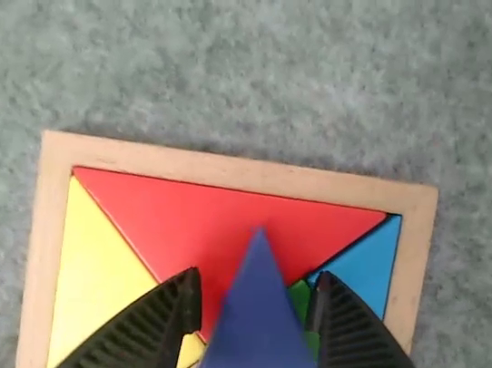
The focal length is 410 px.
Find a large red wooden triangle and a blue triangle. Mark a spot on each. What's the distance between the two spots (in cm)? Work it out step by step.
Large red wooden triangle: at (181, 226), depth ≈ 13.2 cm
Blue triangle: at (257, 342), depth ≈ 12.9 cm
Offset in the image plane ≈ 4.3 cm
Depth offset = 13.2 − 12.9 = 0.3 cm
Total distance = √(offset in the image plane² + depth offset²) = √(4.3² + 0.3²) = 4.3 cm
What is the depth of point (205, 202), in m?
0.131
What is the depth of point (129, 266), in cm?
13.4
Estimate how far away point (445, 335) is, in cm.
13.2
